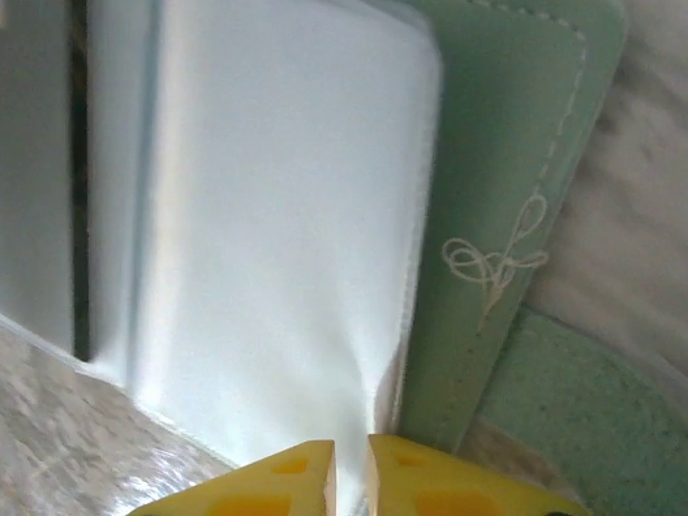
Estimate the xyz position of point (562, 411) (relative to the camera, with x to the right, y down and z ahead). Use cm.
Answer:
(3.4, 2.4, 7.7)

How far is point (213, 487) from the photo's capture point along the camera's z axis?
0.236 feet

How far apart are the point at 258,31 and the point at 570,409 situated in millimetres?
75

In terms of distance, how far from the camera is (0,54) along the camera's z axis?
0.10m

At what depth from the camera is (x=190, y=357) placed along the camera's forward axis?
0.351 ft

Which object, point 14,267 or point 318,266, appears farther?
point 14,267

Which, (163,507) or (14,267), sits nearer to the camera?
(163,507)

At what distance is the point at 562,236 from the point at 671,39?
0.03m

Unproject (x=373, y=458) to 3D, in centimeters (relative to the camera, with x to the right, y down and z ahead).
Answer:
(0.5, 3.3, 8.2)

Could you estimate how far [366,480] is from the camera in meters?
0.09

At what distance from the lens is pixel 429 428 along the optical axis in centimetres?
8.8

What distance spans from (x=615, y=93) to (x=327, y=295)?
0.05 metres

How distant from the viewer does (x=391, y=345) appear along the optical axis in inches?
3.29

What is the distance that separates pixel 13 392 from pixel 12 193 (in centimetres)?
8.2

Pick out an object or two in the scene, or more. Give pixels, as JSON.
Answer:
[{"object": "empty clear sleeve", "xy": [280, 216]}]

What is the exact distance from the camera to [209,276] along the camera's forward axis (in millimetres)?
98

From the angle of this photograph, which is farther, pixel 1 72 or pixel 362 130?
pixel 1 72

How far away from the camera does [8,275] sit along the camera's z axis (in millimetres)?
123
